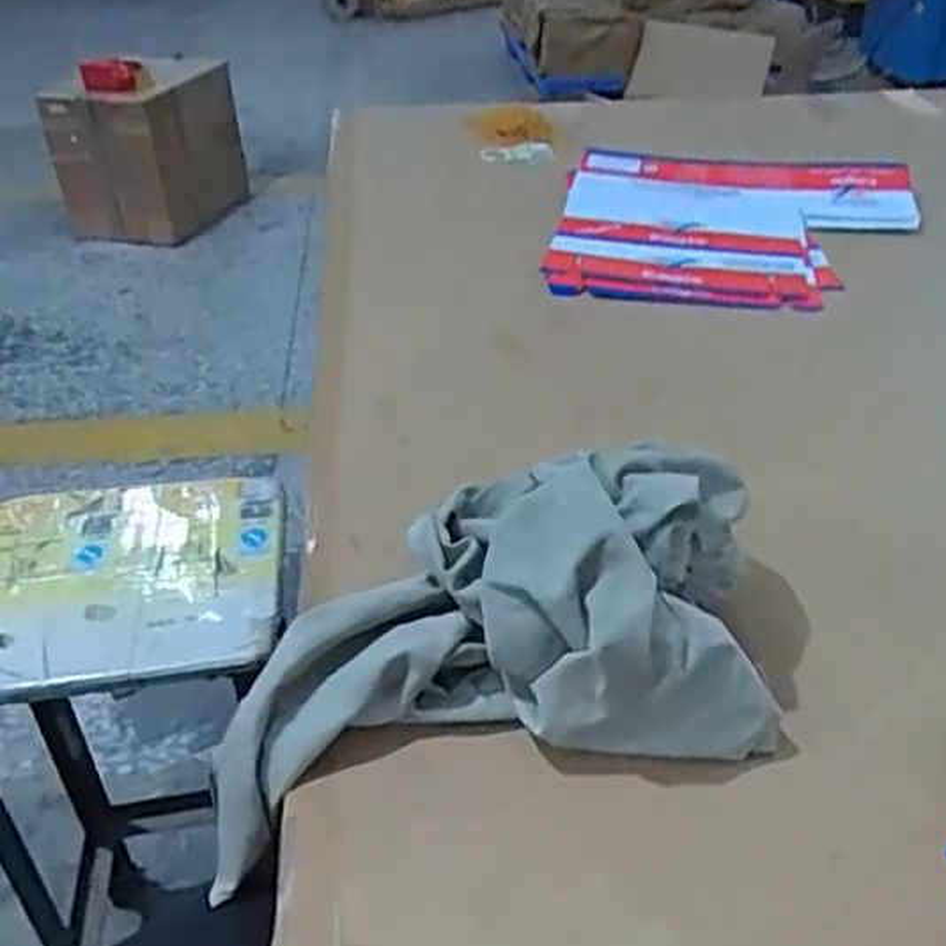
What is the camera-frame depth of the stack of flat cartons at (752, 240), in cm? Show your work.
Opposite edges: (563, 213), (918, 230)
Real size across the line of sight ~ 34.9 cm
Apparent size = sqrt((918 - 563)**2 + (230 - 213)**2) = 355 px
Focal length ~ 980 px
Distance = focal length * real size / apparent size = 980 * 34.9 / 355 = 96.3 cm
